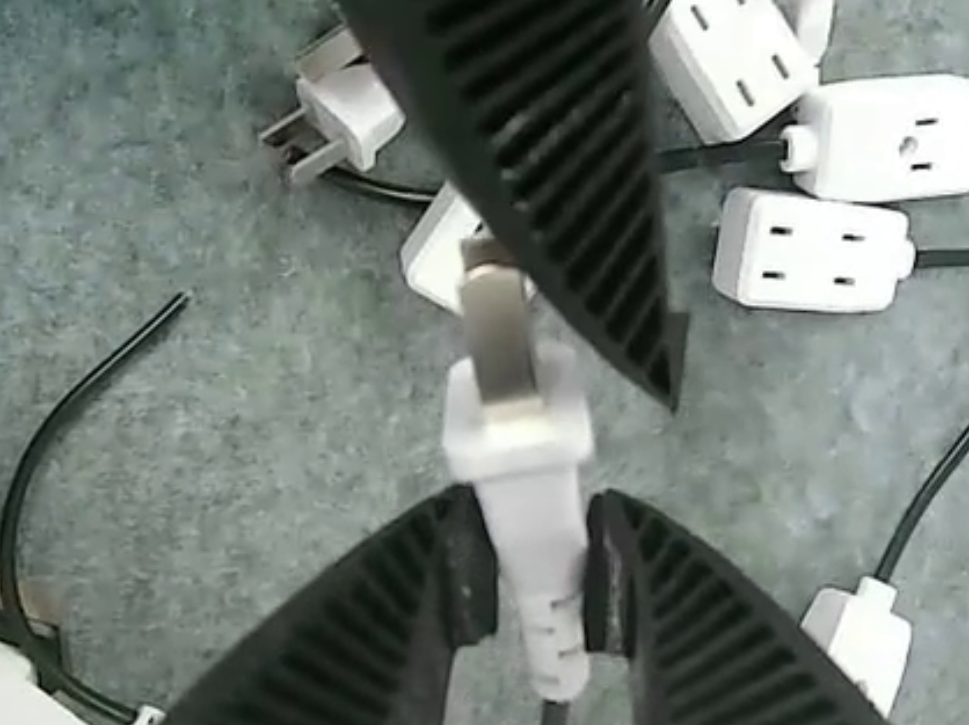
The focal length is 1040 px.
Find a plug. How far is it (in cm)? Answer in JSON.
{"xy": [791, 251], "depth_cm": 28.0}
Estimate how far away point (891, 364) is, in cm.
31.1
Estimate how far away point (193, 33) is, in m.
0.238
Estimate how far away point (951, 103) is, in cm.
27.9
